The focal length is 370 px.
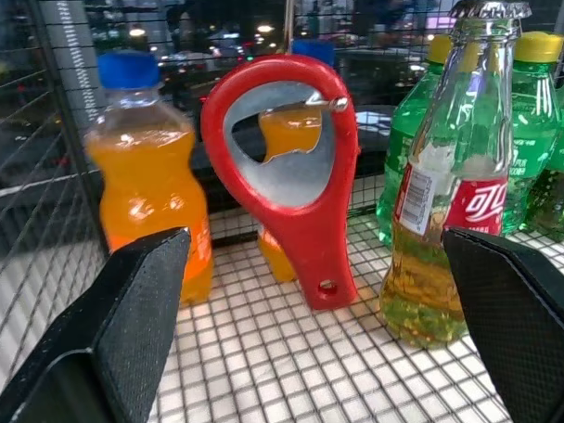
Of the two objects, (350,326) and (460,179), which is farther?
(350,326)

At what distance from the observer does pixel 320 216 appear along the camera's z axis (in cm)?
16.5

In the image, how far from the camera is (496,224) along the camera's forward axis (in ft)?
0.61

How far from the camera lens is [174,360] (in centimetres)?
21.7

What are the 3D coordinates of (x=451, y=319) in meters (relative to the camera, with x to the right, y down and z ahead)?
(0.100, 0.064, 0.212)

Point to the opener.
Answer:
(293, 180)

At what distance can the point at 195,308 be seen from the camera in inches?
10.13

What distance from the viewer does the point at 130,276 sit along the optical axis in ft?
0.22

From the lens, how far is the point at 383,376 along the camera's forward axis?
205mm

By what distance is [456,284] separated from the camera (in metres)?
0.09

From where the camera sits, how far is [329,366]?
0.21 meters

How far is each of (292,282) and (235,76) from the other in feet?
0.58

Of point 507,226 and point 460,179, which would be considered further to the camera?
point 507,226

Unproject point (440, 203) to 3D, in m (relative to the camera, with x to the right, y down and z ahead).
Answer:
(0.082, -0.004, 0.188)

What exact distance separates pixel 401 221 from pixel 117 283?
17.4 centimetres

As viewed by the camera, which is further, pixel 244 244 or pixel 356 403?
pixel 244 244

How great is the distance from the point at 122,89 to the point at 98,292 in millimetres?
164

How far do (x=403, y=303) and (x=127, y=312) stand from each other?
0.646 feet
